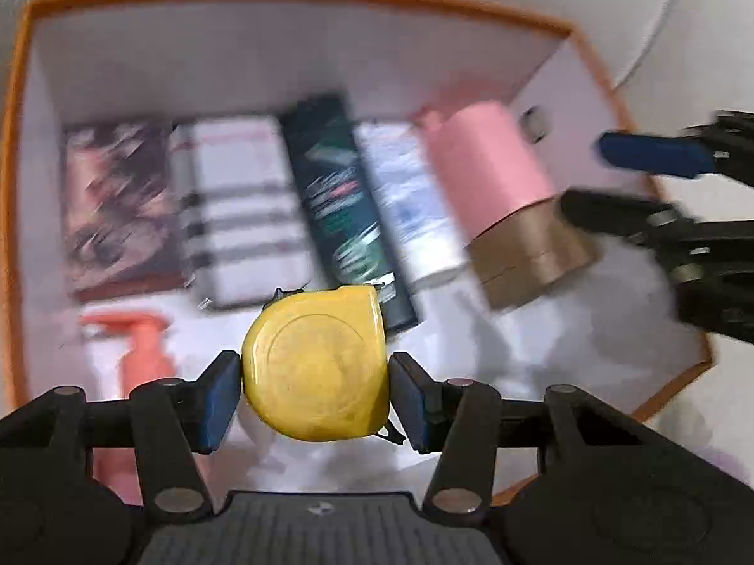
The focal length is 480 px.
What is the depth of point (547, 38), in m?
0.235
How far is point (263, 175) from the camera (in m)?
0.244
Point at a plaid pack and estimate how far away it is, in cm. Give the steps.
Position in the image: (241, 223)
Edge pixels: (179, 226), (296, 192)
Apparent size = √((296 - 179)² + (226 - 192)²) = 122 px
Real size ≈ 6.2 cm
Depth = focal length × real size / apparent size = 480 × 6.2 / 122 = 24.4 cm
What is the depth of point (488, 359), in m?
0.270
